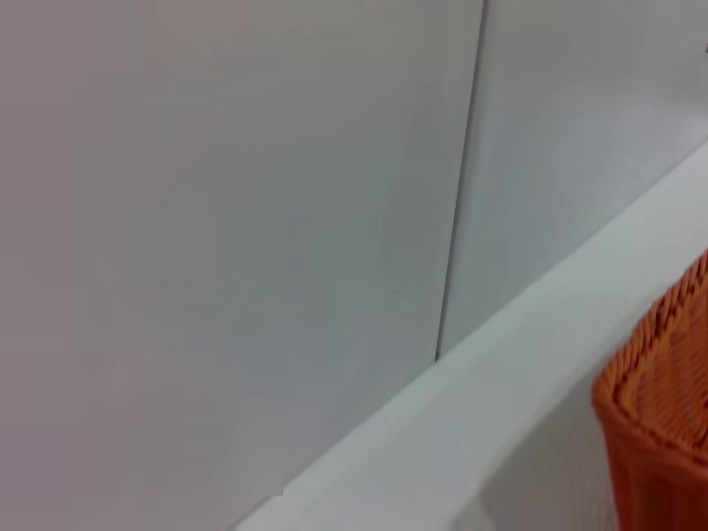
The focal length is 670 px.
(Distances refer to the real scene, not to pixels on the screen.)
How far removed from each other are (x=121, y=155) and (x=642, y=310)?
1.288 ft

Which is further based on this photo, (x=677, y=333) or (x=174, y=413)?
(x=677, y=333)

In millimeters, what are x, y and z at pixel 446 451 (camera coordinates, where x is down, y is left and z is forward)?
(100, -54, 366)

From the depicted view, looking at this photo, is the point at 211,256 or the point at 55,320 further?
the point at 211,256

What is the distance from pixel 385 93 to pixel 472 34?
0.225 feet

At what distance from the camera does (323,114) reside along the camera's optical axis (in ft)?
0.88

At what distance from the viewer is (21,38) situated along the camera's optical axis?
0.17 metres

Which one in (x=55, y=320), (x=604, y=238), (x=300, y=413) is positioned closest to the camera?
(x=55, y=320)

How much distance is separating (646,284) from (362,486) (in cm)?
28.6

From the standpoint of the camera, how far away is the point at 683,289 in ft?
1.13

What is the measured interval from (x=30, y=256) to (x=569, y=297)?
38.7cm

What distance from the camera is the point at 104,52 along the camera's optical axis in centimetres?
19.5

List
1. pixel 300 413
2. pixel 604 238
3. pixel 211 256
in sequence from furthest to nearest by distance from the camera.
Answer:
1. pixel 604 238
2. pixel 300 413
3. pixel 211 256

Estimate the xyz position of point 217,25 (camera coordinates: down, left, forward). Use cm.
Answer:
(-7.9, 4.2, 22.2)

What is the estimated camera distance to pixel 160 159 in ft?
0.72

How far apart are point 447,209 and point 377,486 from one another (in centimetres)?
15.0

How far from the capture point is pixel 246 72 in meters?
0.24

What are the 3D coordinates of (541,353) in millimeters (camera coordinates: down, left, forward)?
(55, -126, 436)

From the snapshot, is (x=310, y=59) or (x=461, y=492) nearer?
(x=310, y=59)

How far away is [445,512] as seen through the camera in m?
0.33

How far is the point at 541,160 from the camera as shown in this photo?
436 mm

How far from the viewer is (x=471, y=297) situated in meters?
0.43

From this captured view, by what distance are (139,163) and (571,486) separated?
26.8cm
